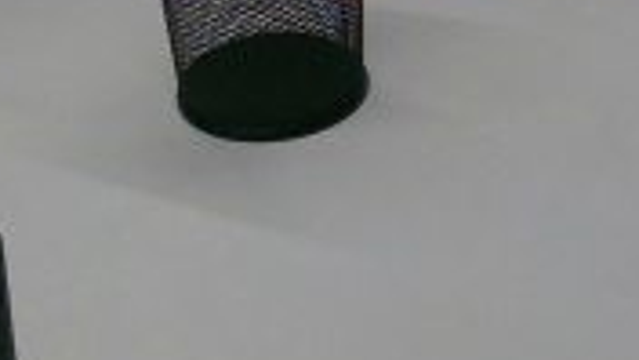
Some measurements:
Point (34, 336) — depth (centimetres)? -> Approx. 24.0 centimetres.
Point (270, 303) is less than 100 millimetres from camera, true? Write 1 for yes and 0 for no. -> 0
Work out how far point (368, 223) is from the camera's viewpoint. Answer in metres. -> Approx. 0.272 metres.
